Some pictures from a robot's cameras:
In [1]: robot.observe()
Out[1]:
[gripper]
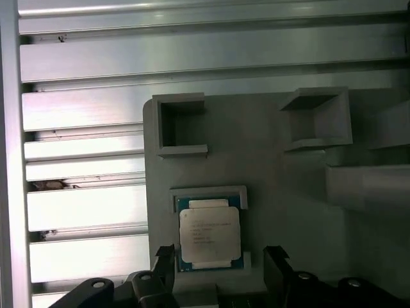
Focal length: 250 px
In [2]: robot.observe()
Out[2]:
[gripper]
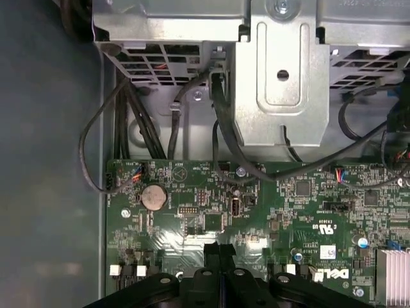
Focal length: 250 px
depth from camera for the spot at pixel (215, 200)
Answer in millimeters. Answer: 213
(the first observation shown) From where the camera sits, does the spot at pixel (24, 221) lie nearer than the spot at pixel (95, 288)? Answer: No
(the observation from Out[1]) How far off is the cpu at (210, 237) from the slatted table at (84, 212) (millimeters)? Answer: 102
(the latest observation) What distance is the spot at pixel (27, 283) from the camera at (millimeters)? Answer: 122
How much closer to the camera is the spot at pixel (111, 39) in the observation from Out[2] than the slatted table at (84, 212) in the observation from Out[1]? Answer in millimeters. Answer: 69
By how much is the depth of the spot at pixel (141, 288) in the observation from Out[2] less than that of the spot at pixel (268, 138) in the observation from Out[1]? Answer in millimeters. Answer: 101
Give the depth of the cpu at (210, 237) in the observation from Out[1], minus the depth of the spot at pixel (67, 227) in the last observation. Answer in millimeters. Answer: 24
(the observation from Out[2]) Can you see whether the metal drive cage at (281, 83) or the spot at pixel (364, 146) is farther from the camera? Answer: spot at pixel (364, 146)
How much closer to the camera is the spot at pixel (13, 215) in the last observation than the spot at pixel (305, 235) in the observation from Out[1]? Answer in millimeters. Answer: 85
